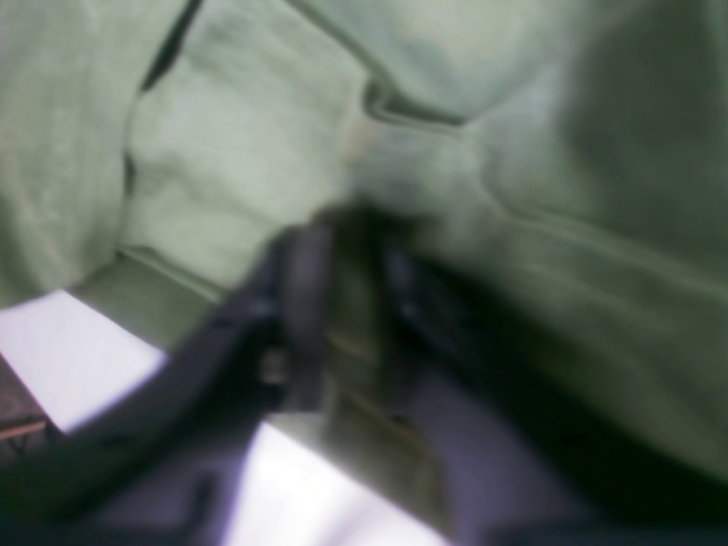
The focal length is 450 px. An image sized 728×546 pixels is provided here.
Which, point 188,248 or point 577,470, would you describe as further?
point 188,248

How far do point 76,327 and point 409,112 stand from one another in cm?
21.2

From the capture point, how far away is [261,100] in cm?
12.8

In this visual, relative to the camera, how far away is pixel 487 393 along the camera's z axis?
0.220ft

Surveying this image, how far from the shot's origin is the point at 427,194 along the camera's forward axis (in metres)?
0.11

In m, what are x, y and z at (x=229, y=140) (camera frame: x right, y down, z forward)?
(-0.041, -0.040, 0.135)

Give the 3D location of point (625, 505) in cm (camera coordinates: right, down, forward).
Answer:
(2.8, 2.5, 4.9)

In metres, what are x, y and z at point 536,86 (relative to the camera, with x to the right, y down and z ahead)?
(0.035, -0.038, 0.092)

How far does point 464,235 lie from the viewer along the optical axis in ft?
0.33

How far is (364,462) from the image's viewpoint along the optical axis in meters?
0.11

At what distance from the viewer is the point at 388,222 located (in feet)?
0.37

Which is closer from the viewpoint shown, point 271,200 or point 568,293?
point 568,293

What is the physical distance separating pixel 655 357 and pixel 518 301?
0.087ft

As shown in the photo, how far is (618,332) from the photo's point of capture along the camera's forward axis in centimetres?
8.8

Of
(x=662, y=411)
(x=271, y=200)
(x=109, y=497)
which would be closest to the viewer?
(x=109, y=497)

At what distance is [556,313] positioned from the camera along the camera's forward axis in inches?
3.64

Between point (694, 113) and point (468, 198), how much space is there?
0.137 feet

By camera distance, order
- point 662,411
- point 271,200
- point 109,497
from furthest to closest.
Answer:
1. point 271,200
2. point 662,411
3. point 109,497

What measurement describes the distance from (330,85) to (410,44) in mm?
23

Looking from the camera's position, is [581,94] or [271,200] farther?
[271,200]

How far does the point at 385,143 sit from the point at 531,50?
0.04 metres

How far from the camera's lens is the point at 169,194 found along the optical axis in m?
0.15
